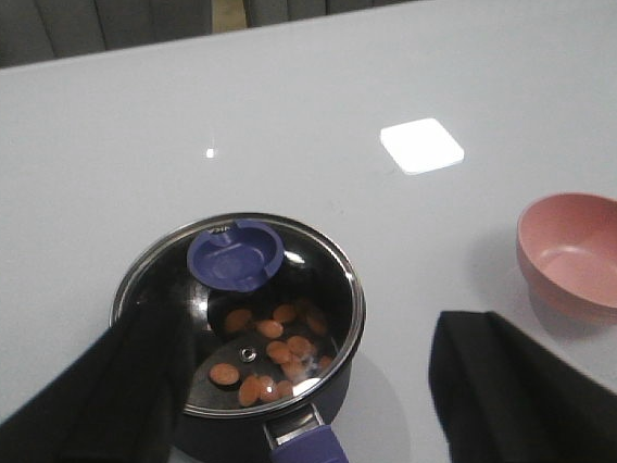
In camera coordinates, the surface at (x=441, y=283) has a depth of 0.489 m.
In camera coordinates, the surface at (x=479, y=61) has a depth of 0.782 m.
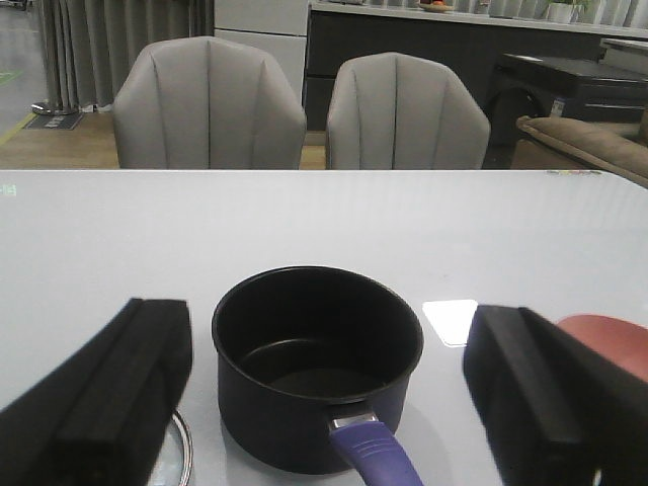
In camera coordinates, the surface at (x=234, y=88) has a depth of 1.309 m.
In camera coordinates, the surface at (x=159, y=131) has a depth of 1.253 m.
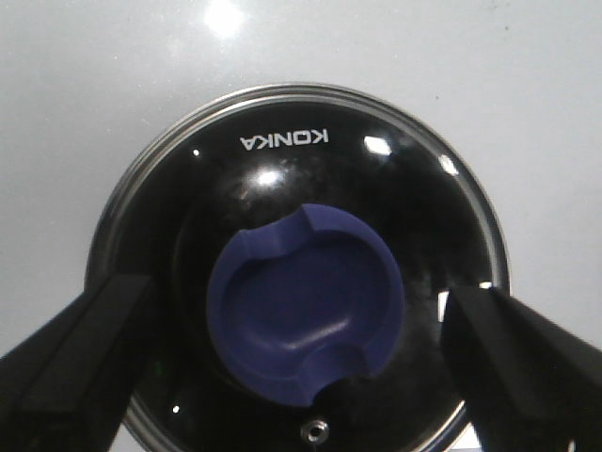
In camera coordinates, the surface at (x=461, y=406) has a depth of 0.188 m.
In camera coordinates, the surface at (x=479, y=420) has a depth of 0.087 m.
